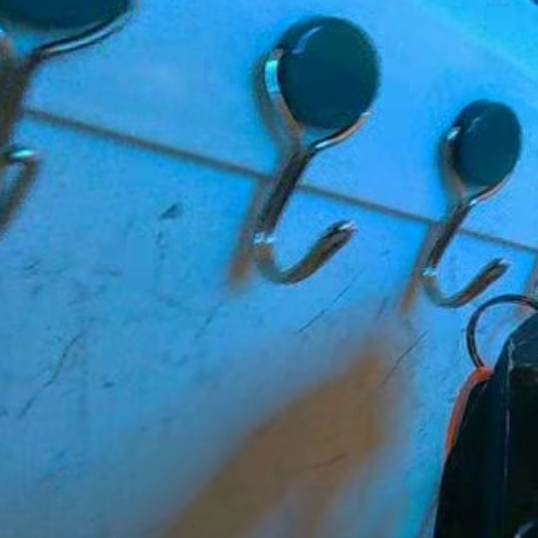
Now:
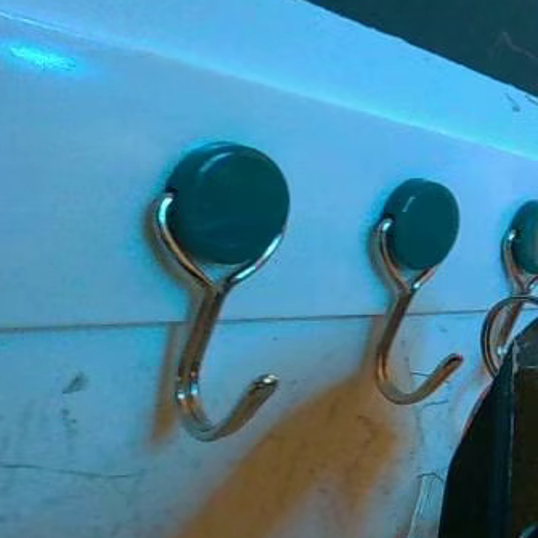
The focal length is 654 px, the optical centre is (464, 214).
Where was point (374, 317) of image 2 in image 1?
[432, 222]
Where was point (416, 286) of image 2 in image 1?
[473, 203]
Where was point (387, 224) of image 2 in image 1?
[456, 132]
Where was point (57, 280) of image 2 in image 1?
[174, 105]
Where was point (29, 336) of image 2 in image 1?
[143, 152]
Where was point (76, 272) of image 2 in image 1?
[190, 103]
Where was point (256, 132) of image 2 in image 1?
[358, 17]
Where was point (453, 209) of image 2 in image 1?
[517, 136]
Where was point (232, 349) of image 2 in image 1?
[307, 217]
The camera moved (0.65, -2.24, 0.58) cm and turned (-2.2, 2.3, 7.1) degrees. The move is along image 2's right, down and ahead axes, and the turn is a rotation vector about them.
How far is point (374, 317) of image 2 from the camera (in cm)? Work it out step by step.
Match in image 1: (432, 222)
Lens distortion: small
Without the rotation = (432, 222) rotated by (2.2, -2.3, -7.1) degrees = (405, 202)
Parallax in y = 202 − 317 = -115 px
Pixels from centre = 202 − 214 = -12 px
Depth = (focal length × move down − pixels from centre × move ahead) ÷ parallax = (654 × (-2.24) − (-12) × 0.58) ÷ (-115) = (-1464.96 − (-6.96)) ÷ (-115) = -1458 ÷ (-115) = 12.7 cm
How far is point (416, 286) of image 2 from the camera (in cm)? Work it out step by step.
Match in image 1: (473, 203)
Lens distortion: small
Without the rotation = (473, 203) rotated by (2.2, -2.3, -7.1) degrees = (444, 179)
Parallax in y = 179 − 286 = -107 px
Pixels from centre = 179 − 214 = -35 px
Depth = (focal length × move down − pixels from centre × move ahead) ÷ parallax = (654 × (-2.24) − (-35) × 0.58) ÷ (-107) = (-1464.96 − (-20.3)) ÷ (-107) = -1444.66 ÷ (-107) = 13.5 cm
